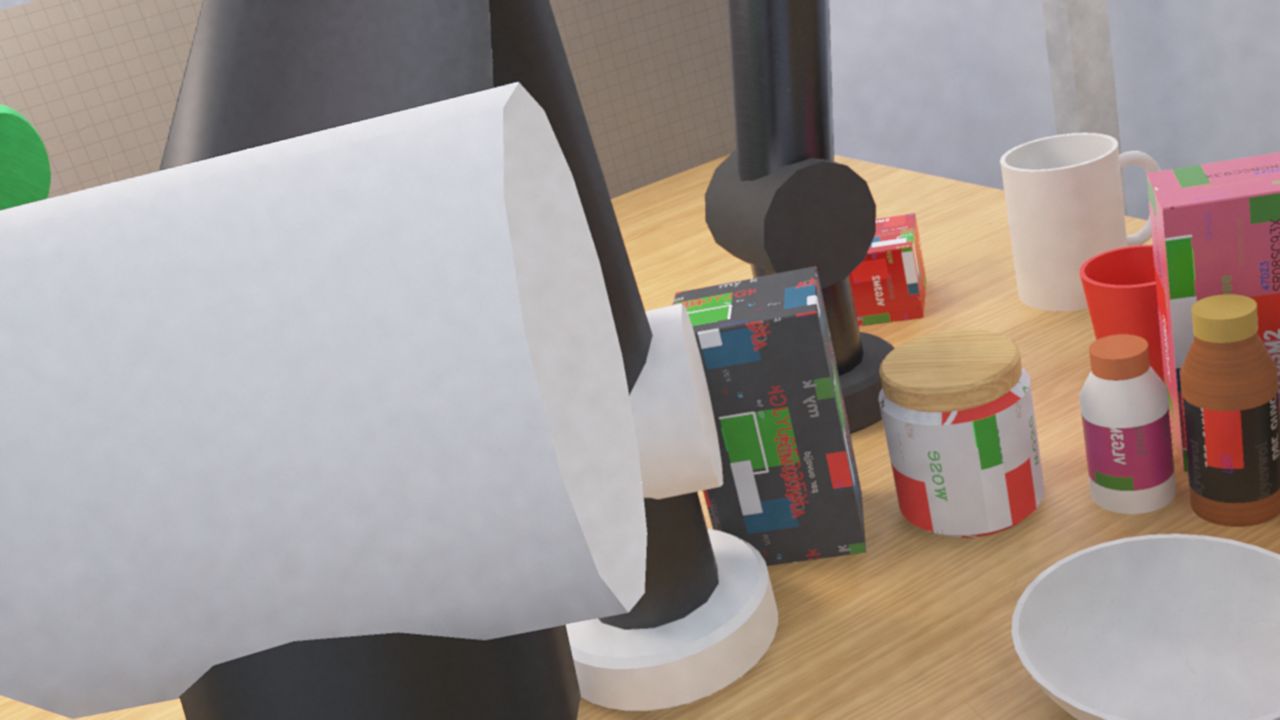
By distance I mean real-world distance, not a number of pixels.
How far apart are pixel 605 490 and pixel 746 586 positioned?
0.46 m

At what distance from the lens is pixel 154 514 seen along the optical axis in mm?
185

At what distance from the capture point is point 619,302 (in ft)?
1.84

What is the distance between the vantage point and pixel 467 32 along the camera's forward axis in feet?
0.94

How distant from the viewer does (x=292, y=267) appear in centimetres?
18.4

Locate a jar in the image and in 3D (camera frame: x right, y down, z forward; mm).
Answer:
(961,433), at (175, 40, 672)

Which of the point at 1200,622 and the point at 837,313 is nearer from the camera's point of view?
the point at 1200,622

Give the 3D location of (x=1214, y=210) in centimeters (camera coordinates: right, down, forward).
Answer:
(29.9, -7.8, 64.4)

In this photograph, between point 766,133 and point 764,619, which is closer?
point 764,619

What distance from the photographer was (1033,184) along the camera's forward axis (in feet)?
2.98

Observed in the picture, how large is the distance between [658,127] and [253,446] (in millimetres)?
1391

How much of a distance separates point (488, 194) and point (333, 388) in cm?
3.6

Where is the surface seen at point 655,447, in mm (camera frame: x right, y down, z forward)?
(7, 41, 587)

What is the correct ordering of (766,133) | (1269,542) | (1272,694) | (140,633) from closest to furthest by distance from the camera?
(140,633), (1272,694), (1269,542), (766,133)

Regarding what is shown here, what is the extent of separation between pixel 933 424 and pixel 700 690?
0.19 m

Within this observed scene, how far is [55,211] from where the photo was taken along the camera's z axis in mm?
211

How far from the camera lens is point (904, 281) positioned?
980 mm

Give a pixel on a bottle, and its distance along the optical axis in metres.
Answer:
(1126,428), 0.667 metres

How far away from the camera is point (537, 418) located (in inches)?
6.99
